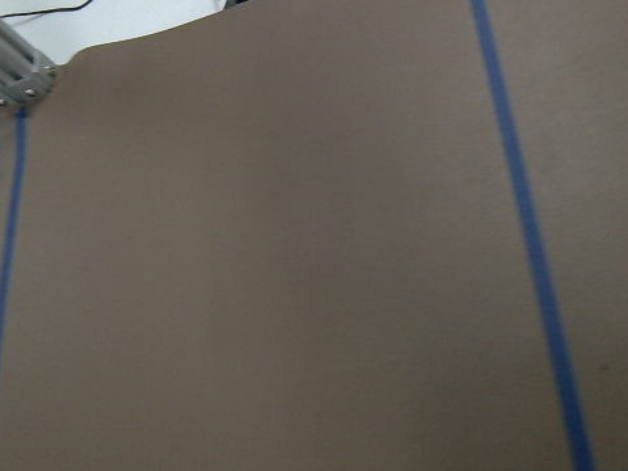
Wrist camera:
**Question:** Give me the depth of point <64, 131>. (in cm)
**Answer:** 52.2 centimeters

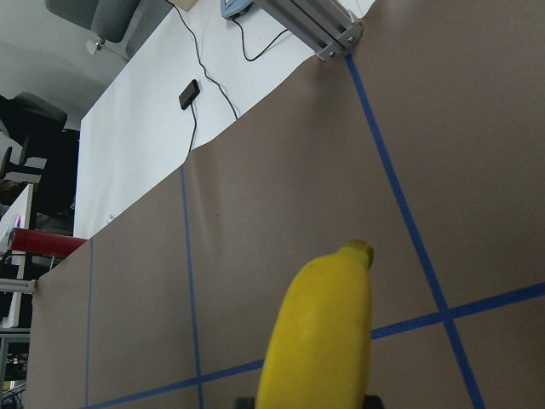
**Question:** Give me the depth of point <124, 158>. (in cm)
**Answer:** 123.6 centimeters

